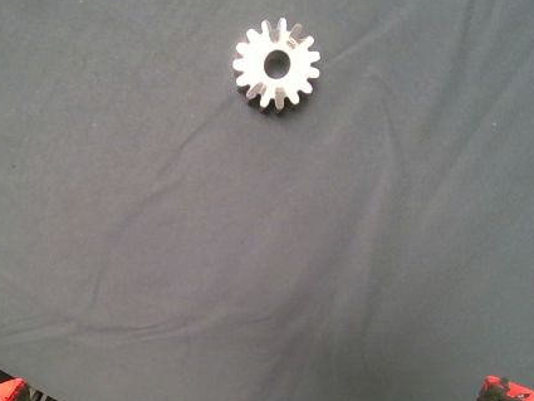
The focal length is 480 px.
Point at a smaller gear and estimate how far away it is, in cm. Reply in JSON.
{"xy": [274, 63], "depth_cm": 29.8}
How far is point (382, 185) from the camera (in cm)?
32.9
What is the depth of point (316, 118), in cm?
32.0
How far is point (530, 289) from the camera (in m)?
0.341
